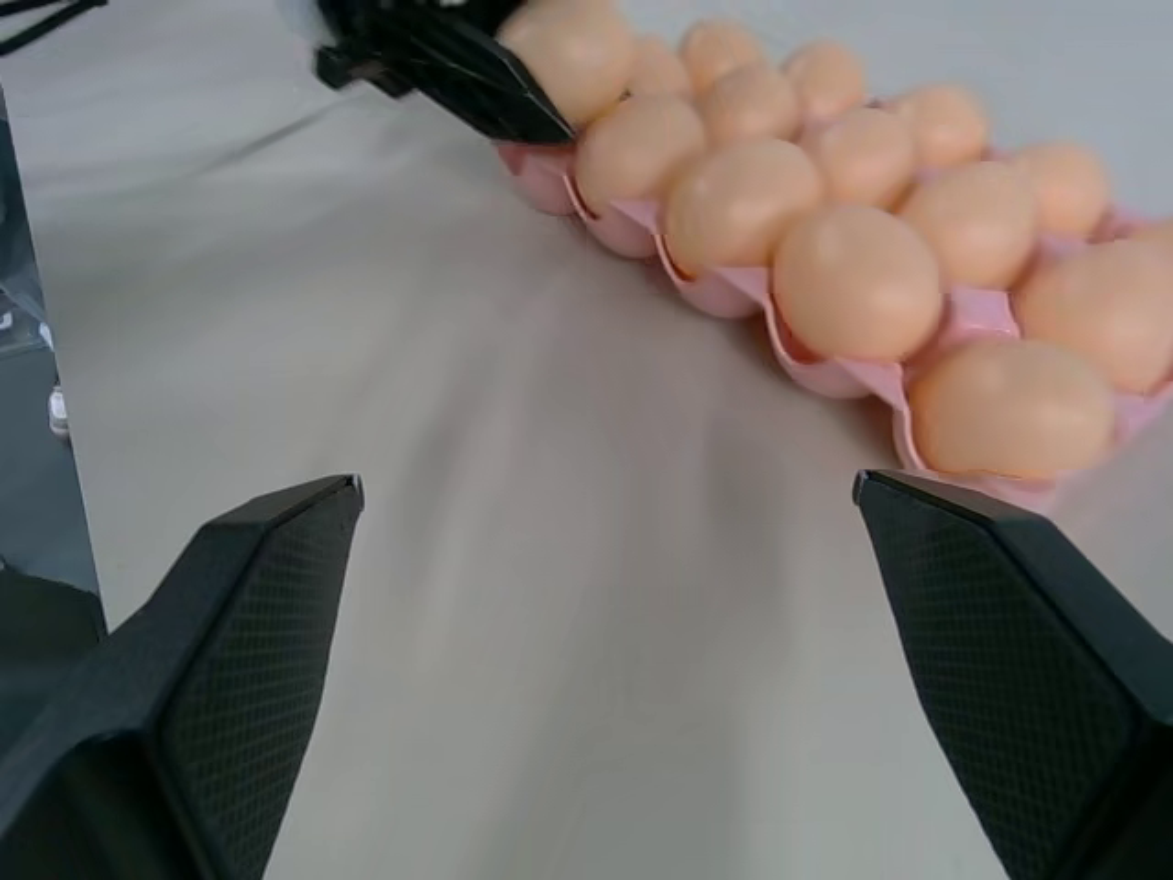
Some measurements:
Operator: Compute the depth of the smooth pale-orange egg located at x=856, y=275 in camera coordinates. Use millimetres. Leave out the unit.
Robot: 178
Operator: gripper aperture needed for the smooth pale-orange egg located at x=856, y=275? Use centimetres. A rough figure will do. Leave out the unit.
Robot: 4
